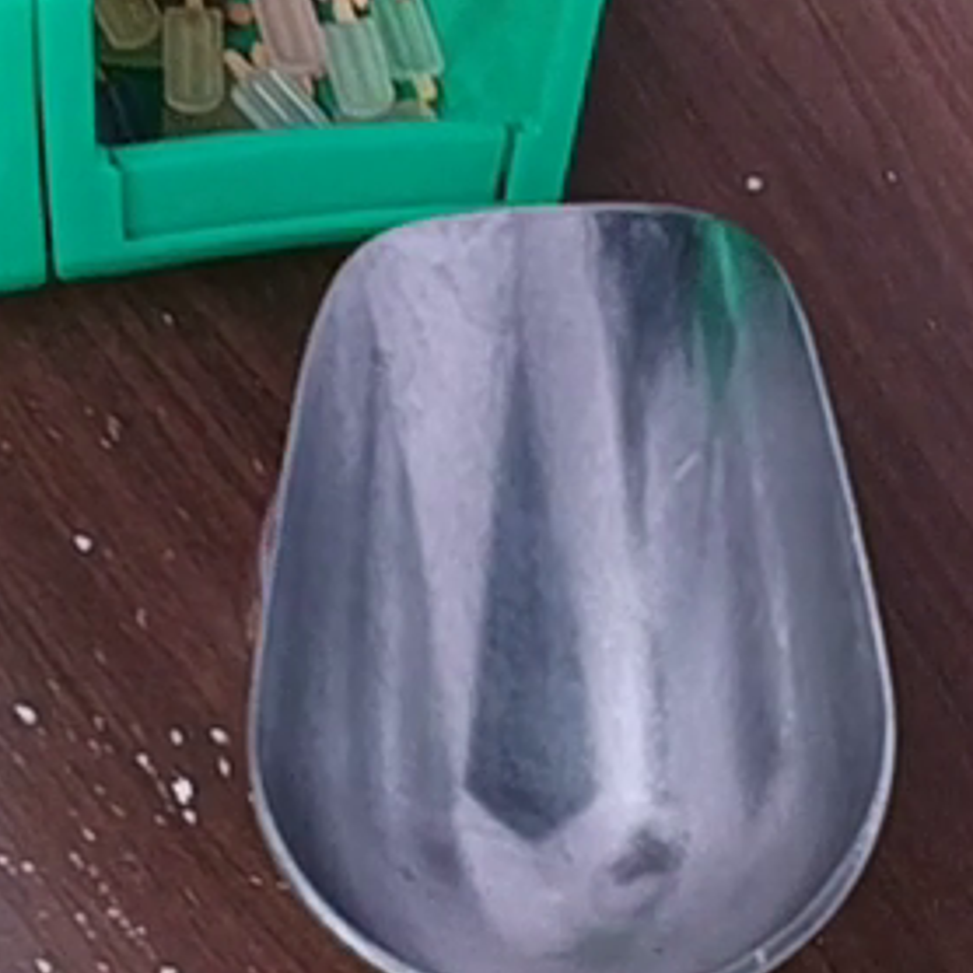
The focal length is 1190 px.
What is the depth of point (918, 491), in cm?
34.8
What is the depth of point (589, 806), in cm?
10.3
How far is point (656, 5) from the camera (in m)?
0.346
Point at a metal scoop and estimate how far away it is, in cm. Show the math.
Position in the image: (579, 694)
Opposite edges: (257, 745), (890, 745)
Apparent span = 890 - 257 = 633 px
Real span ≈ 5.7 cm
Depth = focal length · real span / apparent span = 1190 · 5.7 / 633 = 10.7 cm
